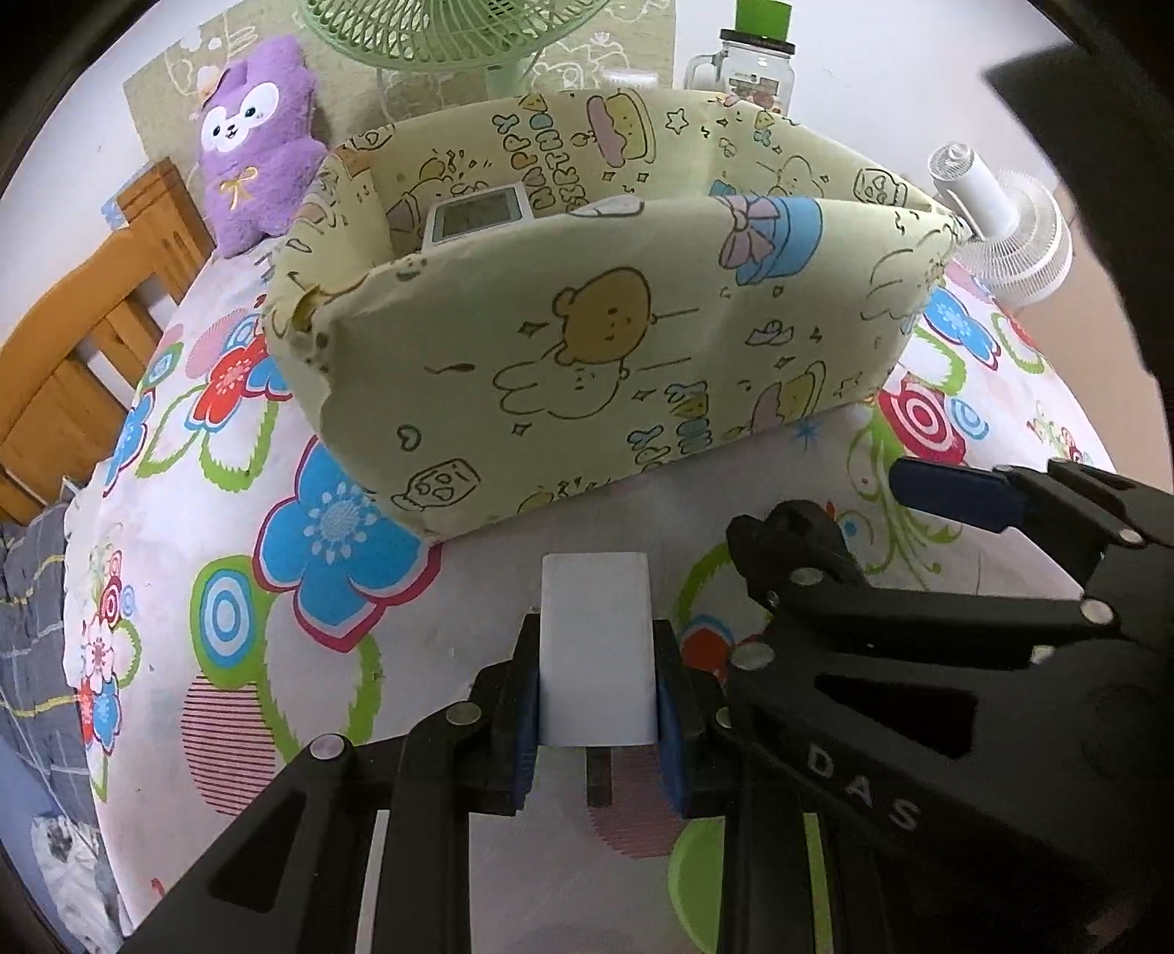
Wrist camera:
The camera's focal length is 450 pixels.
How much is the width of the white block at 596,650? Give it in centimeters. about 2.5 centimeters
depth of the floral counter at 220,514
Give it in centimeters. about 15.3 centimeters
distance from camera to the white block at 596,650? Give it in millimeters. about 95 millimeters
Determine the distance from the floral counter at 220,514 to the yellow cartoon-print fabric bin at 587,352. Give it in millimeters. about 183 millimeters
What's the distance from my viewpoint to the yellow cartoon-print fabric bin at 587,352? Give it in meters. about 0.087 meters
